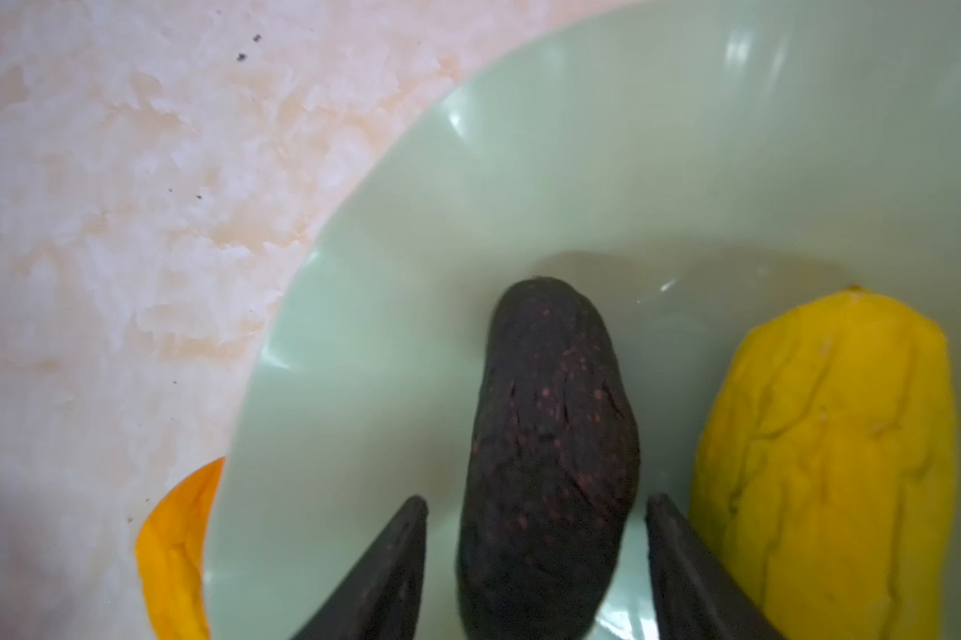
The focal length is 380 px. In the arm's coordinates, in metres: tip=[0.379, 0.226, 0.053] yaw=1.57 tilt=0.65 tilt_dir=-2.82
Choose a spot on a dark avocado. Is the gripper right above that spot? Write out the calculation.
Dark avocado: pixel (552, 447)
Spot straight below the gripper: (528, 517)
Offset right in the image ≈ 0.010 m
Offset up in the image ≈ 0.019 m
Image right, in the arm's axes = (cos(yaw), sin(yaw)) = (cos(1.57), sin(1.57)) = (0.001, 1.000)
Image up, in the arm's axes = (-sin(yaw), cos(yaw)) = (-1.000, 0.001)
Move = offset right · image right + offset up · image up = 0.010 · (0.001, 1.000) + 0.019 · (-1.000, 0.001) = (-0.019, 0.010) m
Target = tip + move = (0.379, 0.226) + (-0.019, 0.010) = (0.360, 0.236) m
Distance to move = √((-0.019)² + 0.010²) = 0.021 m
Lined up (within 0.02 m)? 0.021 ≥ 0.02, so no
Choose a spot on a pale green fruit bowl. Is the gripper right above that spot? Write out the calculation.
Pale green fruit bowl: pixel (640, 134)
Spot straight below the gripper: (528, 517)
Offset right in the image ≈ 0.030 m
Offset up in the image ≈ 0.086 m
Image right, in the arm's axes = (cos(yaw), sin(yaw)) = (cos(1.57), sin(1.57)) = (0.001, 1.000)
Image up, in the arm's axes = (-sin(yaw), cos(yaw)) = (-1.000, 0.001)
Move = offset right · image right + offset up · image up = 0.030 · (0.001, 1.000) + 0.086 · (-1.000, 0.001) = (-0.086, 0.030) m
Target = tip + move = (0.379, 0.226) + (-0.086, 0.030) = (0.293, 0.256) m
Distance to move = √((-0.086)² + 0.030²) = 0.091 m
Lined up (within 0.02 m)? 0.091 ≥ 0.02, so no
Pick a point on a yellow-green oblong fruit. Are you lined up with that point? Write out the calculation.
Yellow-green oblong fruit: pixel (831, 459)
Spot straight below the gripper: (528, 517)
Offset right in the image ≈ 0.065 m
Offset up in the image ≈ 0.017 m
Image right, in the arm's axes = (cos(yaw), sin(yaw)) = (cos(1.57), sin(1.57)) = (0.001, 1.000)
Image up, in the arm's axes = (-sin(yaw), cos(yaw)) = (-1.000, 0.001)
Move = offset right · image right + offset up · image up = 0.065 · (0.001, 1.000) + 0.017 · (-1.000, 0.001) = (-0.017, 0.065) m
Target = tip + move = (0.379, 0.226) + (-0.017, 0.065) = (0.362, 0.291) m
Distance to move = √((-0.017)² + 0.065²) = 0.067 m
Lined up (within 0.02 m)? 0.067 ≥ 0.02, so no
